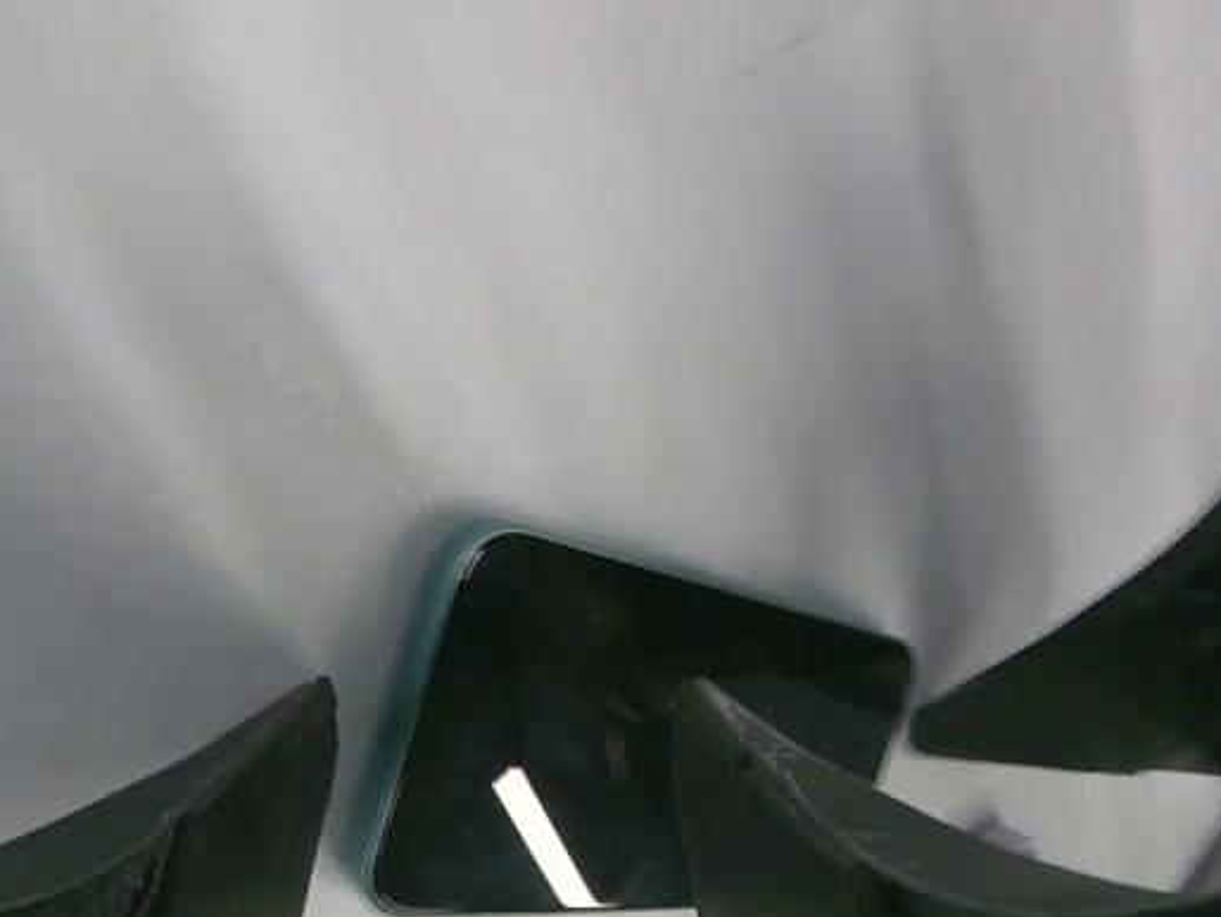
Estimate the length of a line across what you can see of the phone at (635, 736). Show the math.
True span: about 6.9 cm
Edges: (585, 908), (682, 577)
Span in the image = sqrt((682 - 585)^2 + (908 - 577)^2) = 345 px
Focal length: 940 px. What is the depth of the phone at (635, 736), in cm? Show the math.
Distance from the camera = focal length * true span / span in the image = 940 * 6.9 / 345 = 18.8 cm
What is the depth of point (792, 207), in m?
0.184
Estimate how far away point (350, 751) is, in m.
0.154
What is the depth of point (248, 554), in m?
0.136
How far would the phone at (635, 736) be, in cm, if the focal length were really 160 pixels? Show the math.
Distance from the camera = focal length * true span / span in the image = 160 * 6.9 / 345 = 3.2 cm
